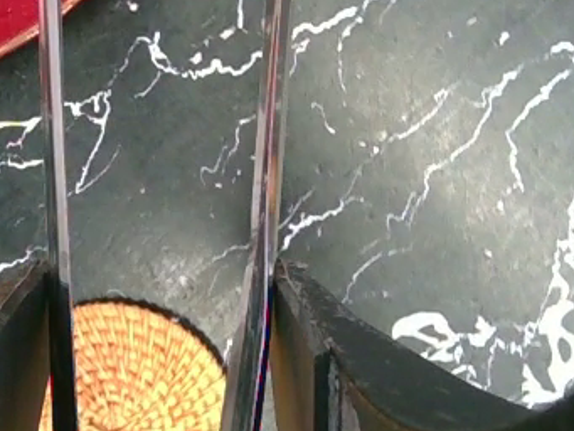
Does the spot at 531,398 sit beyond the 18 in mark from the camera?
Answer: no
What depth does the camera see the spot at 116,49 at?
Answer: Close to 10.7 in.
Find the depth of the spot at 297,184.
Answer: Its depth is about 10.8 in.
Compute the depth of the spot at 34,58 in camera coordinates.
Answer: It's about 10.8 in away.
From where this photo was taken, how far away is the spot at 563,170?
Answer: About 10.6 in.
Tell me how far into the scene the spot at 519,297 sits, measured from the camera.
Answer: Around 10.7 in.
